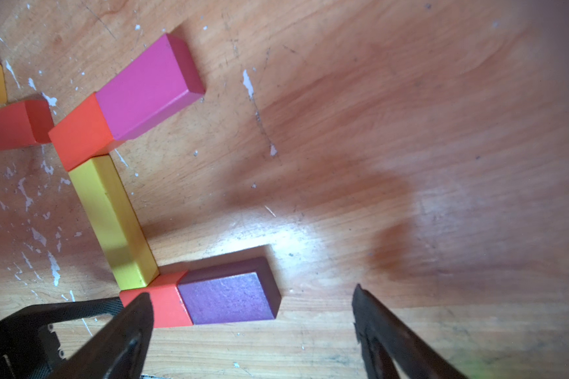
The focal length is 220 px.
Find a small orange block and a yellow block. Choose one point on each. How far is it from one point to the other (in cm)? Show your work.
Small orange block: at (171, 315), depth ≈ 14.8 cm
Yellow block: at (94, 177), depth ≈ 14.5 cm
Offset across the image ≈ 10.0 cm
Depth offset = 14.8 − 14.5 = 0.3 cm
Straight-line distance = √(offset across the image² + depth offset²) = √(10.0² + 0.3²) = 10.0 cm
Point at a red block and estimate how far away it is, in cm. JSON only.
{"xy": [20, 124], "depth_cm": 15.8}
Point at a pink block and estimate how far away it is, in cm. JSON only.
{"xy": [158, 85], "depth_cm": 10.9}
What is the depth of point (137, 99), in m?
0.116
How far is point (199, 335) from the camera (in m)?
0.165
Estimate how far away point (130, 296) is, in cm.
16.0
